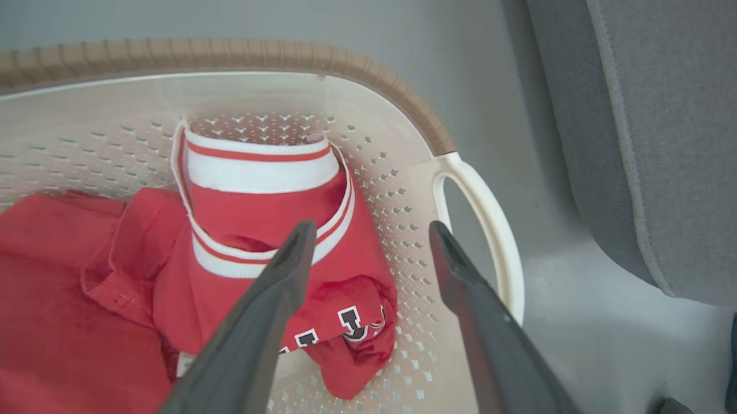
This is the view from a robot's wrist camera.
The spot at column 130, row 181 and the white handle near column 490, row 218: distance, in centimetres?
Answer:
approximately 23.1 cm
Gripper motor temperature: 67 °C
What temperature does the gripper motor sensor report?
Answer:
67 °C
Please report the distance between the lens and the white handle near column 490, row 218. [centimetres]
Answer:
approximately 13.8 cm
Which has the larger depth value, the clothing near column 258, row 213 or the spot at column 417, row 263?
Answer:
the spot at column 417, row 263
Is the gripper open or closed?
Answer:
The gripper is open.
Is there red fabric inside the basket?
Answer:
Yes, there is.
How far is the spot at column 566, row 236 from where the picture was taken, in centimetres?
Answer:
approximately 39.0 cm
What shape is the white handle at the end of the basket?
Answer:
A curved loop
